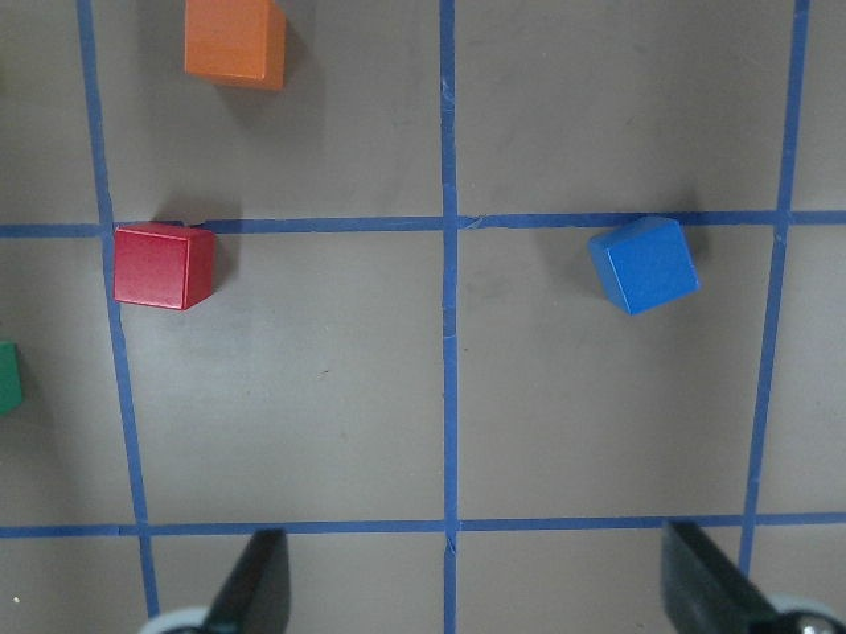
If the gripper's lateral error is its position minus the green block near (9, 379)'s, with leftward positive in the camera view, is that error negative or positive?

negative

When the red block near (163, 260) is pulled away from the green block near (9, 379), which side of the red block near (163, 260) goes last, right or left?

left

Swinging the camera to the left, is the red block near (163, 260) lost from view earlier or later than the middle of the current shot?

later

